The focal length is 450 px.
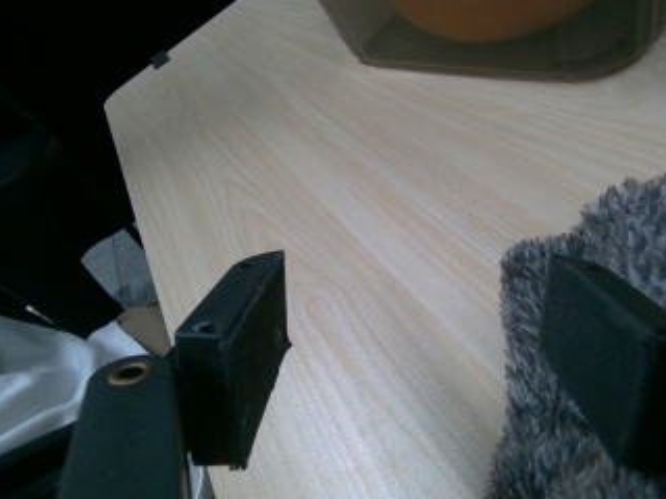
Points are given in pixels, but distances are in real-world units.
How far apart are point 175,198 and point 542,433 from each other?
0.280 meters

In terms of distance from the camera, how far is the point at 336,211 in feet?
0.779

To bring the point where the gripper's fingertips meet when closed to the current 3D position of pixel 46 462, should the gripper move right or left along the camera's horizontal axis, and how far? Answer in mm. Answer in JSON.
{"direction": "left", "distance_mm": 58}

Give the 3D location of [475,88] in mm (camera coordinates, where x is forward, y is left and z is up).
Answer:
(245, -79, 90)

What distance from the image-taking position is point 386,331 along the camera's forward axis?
7.00 inches

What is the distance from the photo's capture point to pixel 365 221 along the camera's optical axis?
22.2 cm

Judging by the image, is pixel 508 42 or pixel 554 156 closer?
pixel 554 156

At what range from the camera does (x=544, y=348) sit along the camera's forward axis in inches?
4.13

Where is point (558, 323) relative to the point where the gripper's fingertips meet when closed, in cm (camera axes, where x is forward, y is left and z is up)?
(-1.6, -3.1, -1.0)

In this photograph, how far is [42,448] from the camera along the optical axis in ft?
0.224

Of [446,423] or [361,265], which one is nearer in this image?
[446,423]

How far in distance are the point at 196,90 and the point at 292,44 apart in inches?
4.14

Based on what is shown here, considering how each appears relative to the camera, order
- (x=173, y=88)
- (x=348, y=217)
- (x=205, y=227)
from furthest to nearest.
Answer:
(x=173, y=88) → (x=205, y=227) → (x=348, y=217)

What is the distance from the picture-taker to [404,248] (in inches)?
7.84

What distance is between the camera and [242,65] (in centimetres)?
42.9

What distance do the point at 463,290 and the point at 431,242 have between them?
0.030m

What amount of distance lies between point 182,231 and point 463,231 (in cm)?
18.5

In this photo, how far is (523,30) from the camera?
20.8 centimetres

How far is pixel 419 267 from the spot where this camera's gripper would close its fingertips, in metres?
0.080

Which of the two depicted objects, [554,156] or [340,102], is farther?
[340,102]

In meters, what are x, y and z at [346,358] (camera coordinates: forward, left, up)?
(0.179, -0.006, -0.043)

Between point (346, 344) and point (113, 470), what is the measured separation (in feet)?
0.452

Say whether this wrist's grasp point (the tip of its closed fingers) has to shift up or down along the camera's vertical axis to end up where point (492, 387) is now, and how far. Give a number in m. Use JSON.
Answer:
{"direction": "down", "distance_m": 0.039}

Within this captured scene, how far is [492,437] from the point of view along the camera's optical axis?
0.136m

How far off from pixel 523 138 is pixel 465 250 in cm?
6.7

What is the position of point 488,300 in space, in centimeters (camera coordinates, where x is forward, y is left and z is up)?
(16.5, -5.8, -1.9)

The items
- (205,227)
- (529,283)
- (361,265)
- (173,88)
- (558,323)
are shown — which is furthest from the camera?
(173,88)
